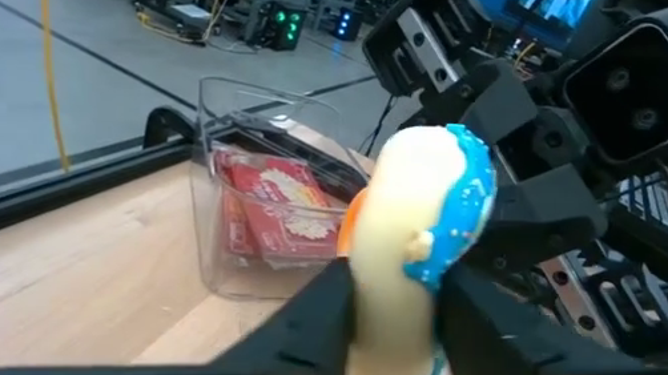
Can you tell how far pixel (x=103, y=116) is from the camera in cm?
237.6 centimetres.

What's the distance between pixel (x=499, y=153) and pixel (x=411, y=365) in cm?
11.2 centimetres.

Which is closer: pixel (x=411, y=365), pixel (x=103, y=342)?
Pixel (x=411, y=365).

